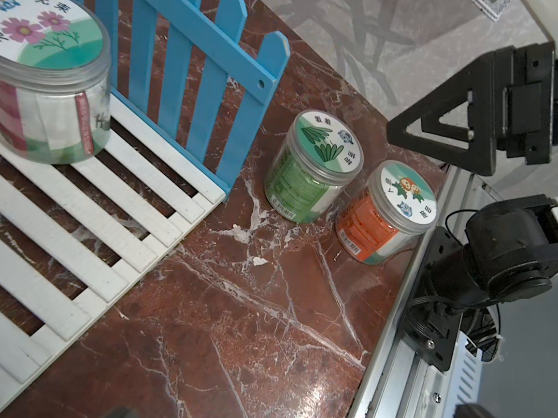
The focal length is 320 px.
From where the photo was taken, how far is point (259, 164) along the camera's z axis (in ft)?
1.33

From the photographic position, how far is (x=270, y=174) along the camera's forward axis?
1.206 feet

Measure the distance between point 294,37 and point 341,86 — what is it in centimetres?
12.0

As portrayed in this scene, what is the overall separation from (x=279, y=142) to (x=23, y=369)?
0.34 m

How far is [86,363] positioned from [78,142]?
0.16m

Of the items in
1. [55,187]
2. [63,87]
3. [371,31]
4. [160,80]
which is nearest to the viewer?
[63,87]

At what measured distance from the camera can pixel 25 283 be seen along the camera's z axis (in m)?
0.23

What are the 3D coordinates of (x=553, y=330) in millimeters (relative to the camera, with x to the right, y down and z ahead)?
(421, 176, 463)

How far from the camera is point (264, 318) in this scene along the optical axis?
0.30 meters

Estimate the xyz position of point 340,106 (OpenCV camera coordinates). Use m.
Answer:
(0.104, -0.156, 0.551)

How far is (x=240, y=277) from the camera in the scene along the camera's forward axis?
313 mm

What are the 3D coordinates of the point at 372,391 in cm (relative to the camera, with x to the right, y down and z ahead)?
(9.3, 17.1, 30.5)

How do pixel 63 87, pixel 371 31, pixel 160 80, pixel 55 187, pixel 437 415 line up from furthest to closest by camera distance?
pixel 371 31 > pixel 160 80 > pixel 437 415 > pixel 55 187 > pixel 63 87

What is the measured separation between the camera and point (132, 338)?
0.818 ft

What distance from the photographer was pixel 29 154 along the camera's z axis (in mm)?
266

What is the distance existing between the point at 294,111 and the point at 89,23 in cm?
28.4

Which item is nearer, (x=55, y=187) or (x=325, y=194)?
(x=55, y=187)

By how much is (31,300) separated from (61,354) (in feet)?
0.13

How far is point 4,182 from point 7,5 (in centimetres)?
11.2

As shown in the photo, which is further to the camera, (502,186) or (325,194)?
(502,186)

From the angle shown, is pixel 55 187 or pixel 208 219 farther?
pixel 208 219

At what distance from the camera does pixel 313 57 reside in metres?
0.60

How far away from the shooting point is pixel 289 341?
296 millimetres
